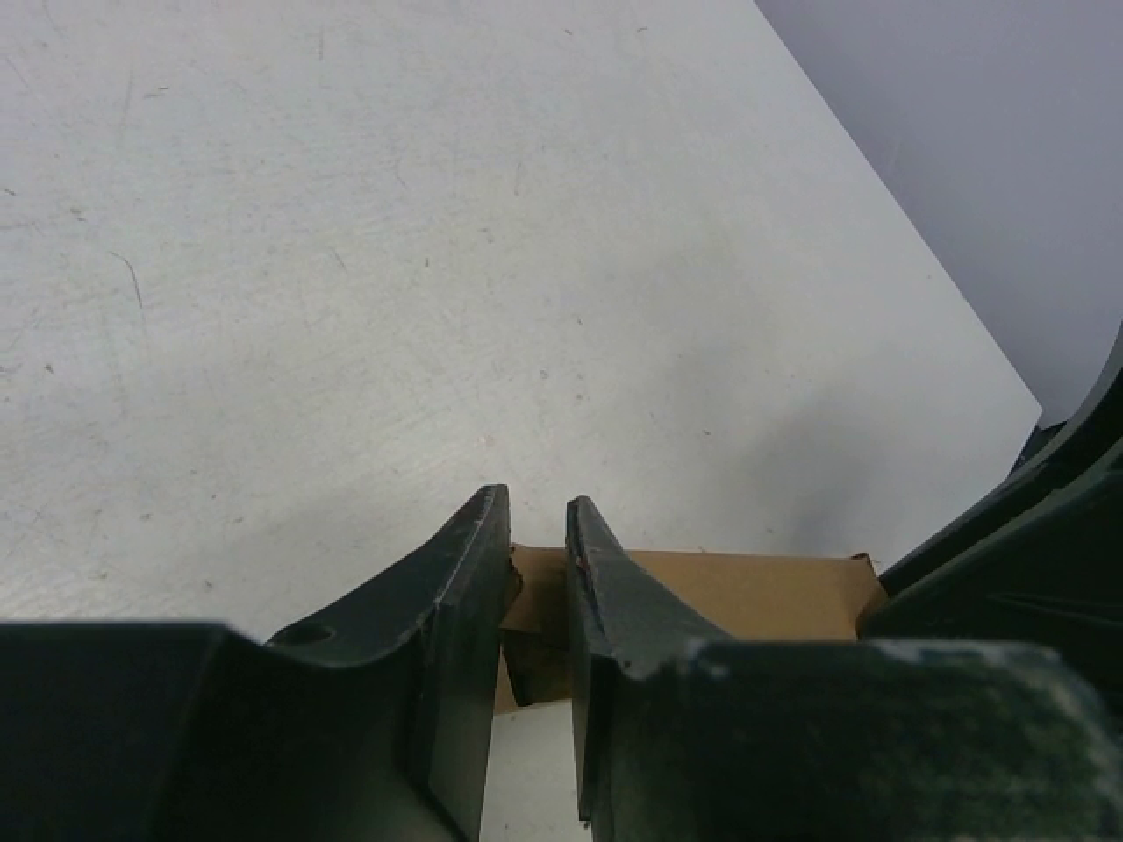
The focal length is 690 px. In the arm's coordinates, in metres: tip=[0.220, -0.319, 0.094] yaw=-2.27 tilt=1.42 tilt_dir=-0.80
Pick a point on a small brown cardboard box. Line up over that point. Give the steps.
Small brown cardboard box: pixel (762, 597)
Going straight down, the gripper lands at: (398, 596)
Offset right in the image ≈ 0.072 m
Offset up in the image ≈ -0.008 m
Image right, in the arm's axes = (cos(yaw), sin(yaw)) = (cos(-2.27), sin(-2.27)) = (-0.644, -0.765)
Image up, in the arm's axes = (-sin(yaw), cos(yaw)) = (0.765, -0.644)
Move = offset right · image right + offset up · image up = 0.072 · (-0.644, -0.765) + (-0.008) · (0.765, -0.644) = (-0.052, -0.050) m
Goal = tip + move = (0.220, -0.319) + (-0.052, -0.050) = (0.168, -0.369) m
Length of the move = √((-0.052)² + (-0.050)²) = 0.072 m
Lined up before moving (within 0.02 m)? 0.072 ≥ 0.02, so no
